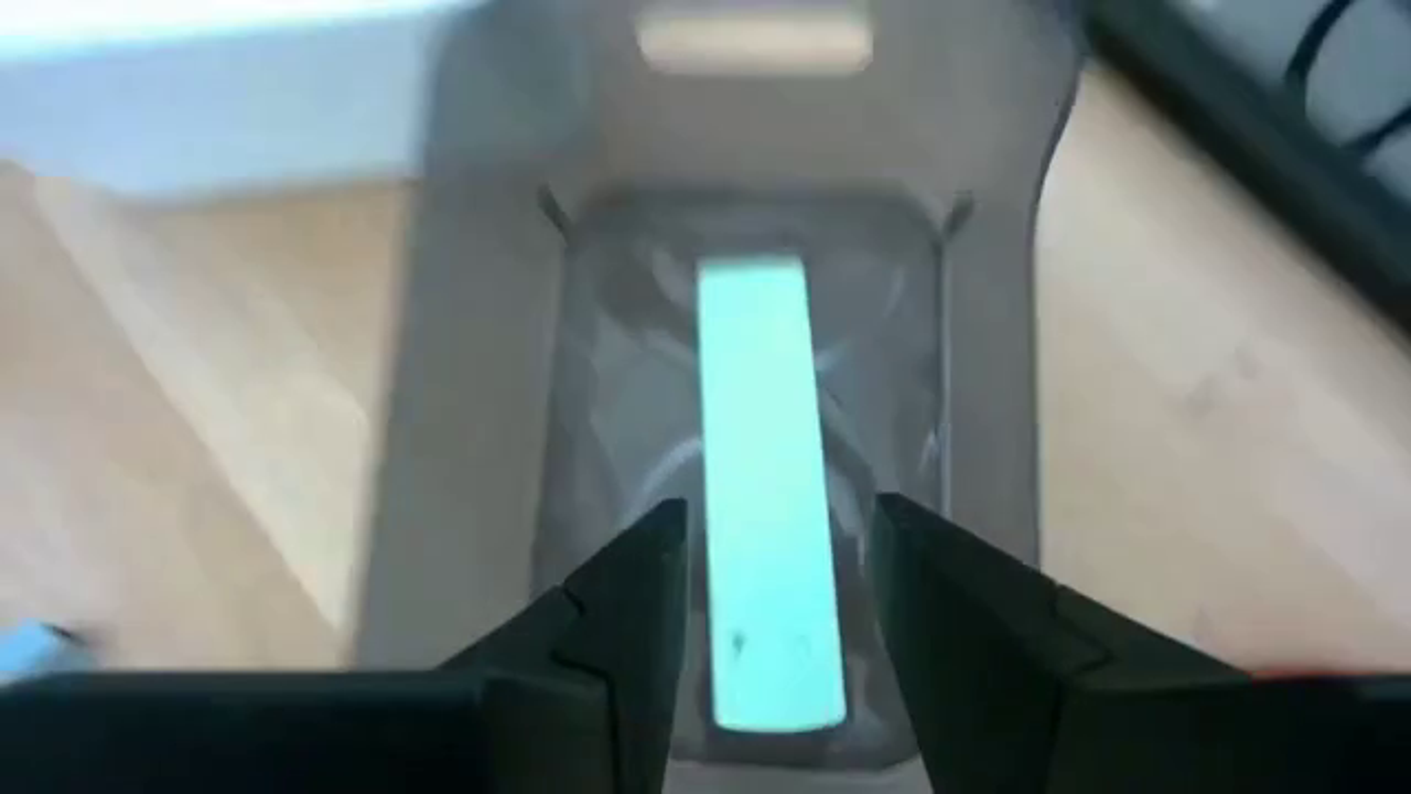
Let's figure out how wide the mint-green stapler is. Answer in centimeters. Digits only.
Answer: 2.8
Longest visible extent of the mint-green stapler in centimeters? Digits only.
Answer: 11.5
